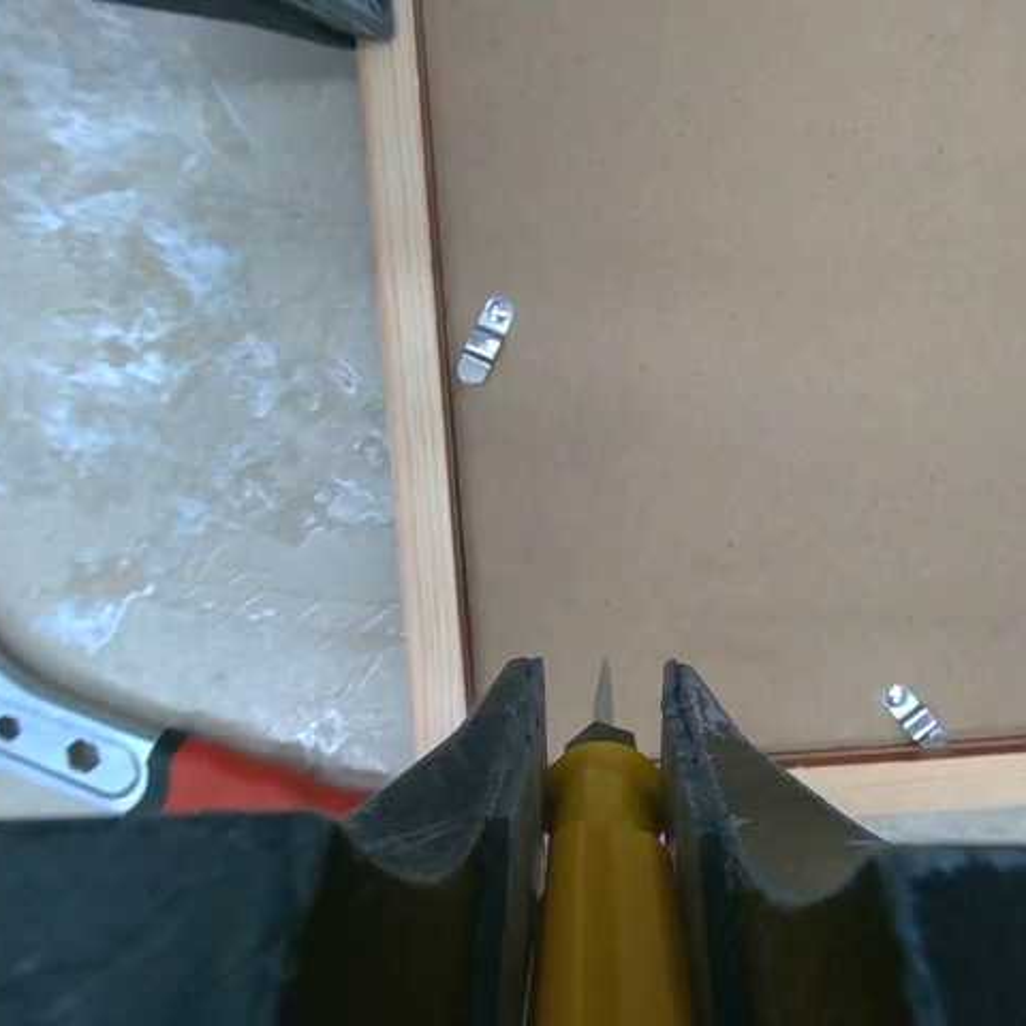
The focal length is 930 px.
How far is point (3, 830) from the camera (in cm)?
3.5
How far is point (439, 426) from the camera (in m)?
0.23
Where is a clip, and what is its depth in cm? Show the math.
Position in the image: (488, 340)
Edges: (466, 383), (505, 297)
Size in the image = sqrt((505 - 466)^2 + (383 - 297)^2) = 94 px
Actual size ≈ 2.4 cm
Distance = focal length * actual size / size in the image = 930 * 2.4 / 94 = 23.7 cm
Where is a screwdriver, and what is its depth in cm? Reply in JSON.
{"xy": [608, 898], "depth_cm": 9.4}
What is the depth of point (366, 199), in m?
0.24
